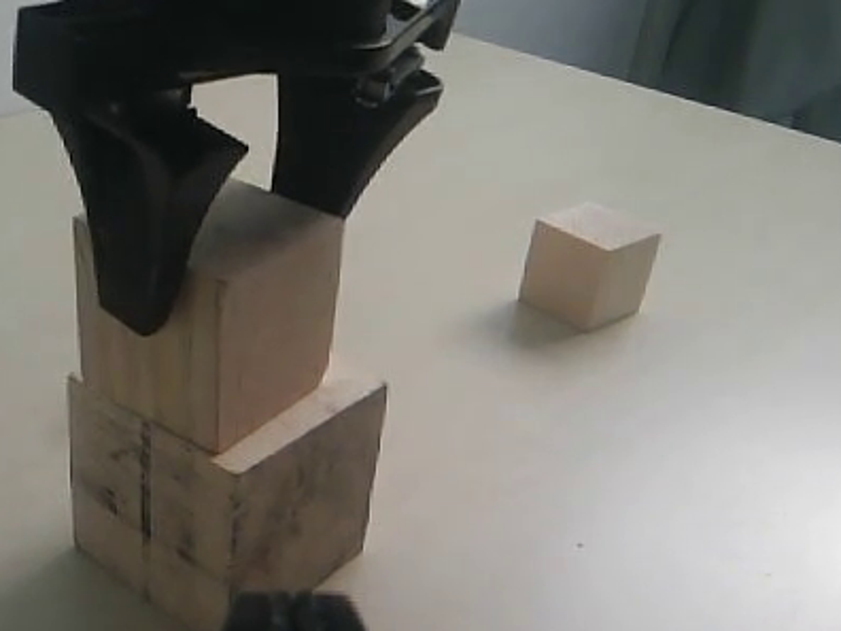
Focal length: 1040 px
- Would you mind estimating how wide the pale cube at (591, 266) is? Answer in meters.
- 0.069 m
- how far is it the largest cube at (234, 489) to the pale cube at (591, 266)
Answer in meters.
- That's roughly 0.303 m.
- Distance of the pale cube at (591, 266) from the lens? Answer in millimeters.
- It's 550 mm away.
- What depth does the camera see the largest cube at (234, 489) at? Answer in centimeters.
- It's about 32.1 cm away.
